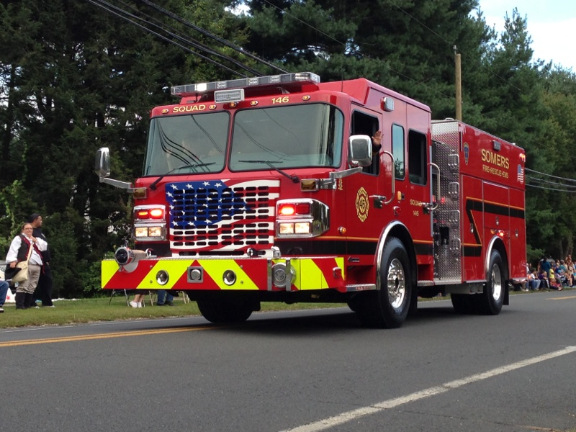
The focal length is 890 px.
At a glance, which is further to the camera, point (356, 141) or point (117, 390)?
point (356, 141)

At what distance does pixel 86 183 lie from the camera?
3008cm

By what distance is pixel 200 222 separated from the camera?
11.0 meters

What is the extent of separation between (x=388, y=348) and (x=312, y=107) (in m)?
3.16

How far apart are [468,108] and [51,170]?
22055mm

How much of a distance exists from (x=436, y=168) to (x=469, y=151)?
130cm

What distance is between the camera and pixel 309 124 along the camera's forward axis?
10781 mm

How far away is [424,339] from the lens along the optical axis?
34.8 feet

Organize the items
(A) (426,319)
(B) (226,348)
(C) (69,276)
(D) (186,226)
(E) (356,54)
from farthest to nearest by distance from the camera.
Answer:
(E) (356,54) > (C) (69,276) > (A) (426,319) > (D) (186,226) > (B) (226,348)

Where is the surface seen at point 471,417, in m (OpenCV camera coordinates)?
(1.23, 1.35, 5.93)

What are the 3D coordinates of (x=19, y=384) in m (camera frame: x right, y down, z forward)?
(-2.03, 1.27, 6.69)

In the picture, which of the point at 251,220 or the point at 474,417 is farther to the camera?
the point at 251,220

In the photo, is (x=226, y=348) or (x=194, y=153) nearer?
(x=226, y=348)

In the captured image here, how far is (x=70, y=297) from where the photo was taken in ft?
93.2

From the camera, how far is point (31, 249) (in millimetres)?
16234

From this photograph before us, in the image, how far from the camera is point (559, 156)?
2547 inches

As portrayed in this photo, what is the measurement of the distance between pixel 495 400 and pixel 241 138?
18.4ft

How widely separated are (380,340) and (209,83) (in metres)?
4.12

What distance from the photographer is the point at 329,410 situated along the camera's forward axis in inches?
236

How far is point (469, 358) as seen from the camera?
29.0 ft

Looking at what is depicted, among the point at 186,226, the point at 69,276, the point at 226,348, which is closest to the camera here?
the point at 226,348

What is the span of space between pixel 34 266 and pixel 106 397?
10.3 metres

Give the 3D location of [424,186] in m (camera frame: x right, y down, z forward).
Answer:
(2.03, -0.44, 13.16)
